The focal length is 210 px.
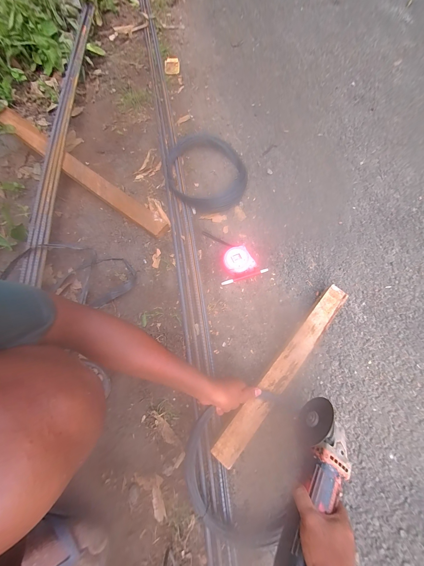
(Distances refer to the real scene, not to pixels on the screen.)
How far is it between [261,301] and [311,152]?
599 mm

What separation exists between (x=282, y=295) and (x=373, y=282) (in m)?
0.266

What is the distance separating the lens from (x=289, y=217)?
2.273 ft

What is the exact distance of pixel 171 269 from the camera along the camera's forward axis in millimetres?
639

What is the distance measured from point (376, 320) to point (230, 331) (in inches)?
15.96

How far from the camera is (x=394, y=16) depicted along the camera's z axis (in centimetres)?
96.4

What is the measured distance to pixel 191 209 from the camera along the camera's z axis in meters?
0.713

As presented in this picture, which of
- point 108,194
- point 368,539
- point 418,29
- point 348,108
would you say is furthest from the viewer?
point 418,29

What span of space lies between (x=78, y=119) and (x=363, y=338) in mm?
1279

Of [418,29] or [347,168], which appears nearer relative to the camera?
[347,168]

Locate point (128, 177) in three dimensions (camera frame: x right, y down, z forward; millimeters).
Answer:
(-298, -379, 747)

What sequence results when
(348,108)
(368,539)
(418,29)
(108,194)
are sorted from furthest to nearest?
1. (418,29)
2. (348,108)
3. (108,194)
4. (368,539)

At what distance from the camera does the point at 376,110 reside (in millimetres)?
814

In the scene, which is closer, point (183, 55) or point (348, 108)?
point (348, 108)

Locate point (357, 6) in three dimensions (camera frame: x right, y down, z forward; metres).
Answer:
(0.700, -1.326, 1.002)

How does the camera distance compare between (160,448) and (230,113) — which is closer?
(160,448)

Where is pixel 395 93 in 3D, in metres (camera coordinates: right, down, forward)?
(0.737, -0.761, 0.839)

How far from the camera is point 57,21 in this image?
2.998 ft

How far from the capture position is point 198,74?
3.030ft

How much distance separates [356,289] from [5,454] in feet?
2.393

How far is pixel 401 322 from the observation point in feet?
1.873

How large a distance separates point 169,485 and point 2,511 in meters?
0.463

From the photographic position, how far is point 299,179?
73.3cm
